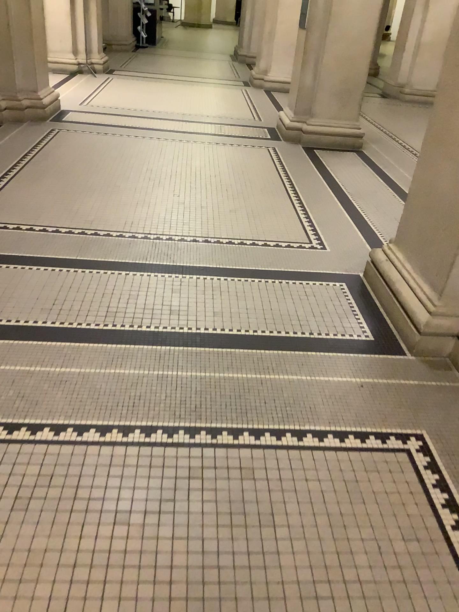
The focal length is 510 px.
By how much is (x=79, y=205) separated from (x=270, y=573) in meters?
2.93

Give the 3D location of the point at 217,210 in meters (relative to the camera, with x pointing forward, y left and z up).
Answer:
(3.84, 0.08, 0.67)

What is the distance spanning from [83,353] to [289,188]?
2758 millimetres

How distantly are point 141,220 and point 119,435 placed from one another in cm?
202

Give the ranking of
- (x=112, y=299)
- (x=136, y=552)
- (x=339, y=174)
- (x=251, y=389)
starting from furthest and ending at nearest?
(x=339, y=174), (x=112, y=299), (x=251, y=389), (x=136, y=552)

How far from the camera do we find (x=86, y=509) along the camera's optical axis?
5.11 ft

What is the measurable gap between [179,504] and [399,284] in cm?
164

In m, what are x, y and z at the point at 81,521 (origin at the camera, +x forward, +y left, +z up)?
(1.52, 0.44, -0.66)

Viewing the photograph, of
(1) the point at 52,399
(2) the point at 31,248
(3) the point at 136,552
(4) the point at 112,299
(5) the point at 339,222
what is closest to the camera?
(3) the point at 136,552

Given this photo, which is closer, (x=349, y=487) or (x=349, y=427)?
(x=349, y=487)

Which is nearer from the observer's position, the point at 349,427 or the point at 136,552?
the point at 136,552

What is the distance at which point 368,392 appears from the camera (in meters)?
2.16

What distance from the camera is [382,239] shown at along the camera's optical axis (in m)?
3.74

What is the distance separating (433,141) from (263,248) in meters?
1.21

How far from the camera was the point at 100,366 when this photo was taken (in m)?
2.15

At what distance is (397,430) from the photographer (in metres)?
1.97

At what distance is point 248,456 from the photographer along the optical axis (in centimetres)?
181

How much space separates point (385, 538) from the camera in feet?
5.13

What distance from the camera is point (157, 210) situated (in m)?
3.73

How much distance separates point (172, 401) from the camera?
2.01 m

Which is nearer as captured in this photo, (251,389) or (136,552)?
(136,552)

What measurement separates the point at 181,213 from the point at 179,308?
4.38 feet

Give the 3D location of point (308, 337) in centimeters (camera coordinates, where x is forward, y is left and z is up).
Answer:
(248, -39, -18)
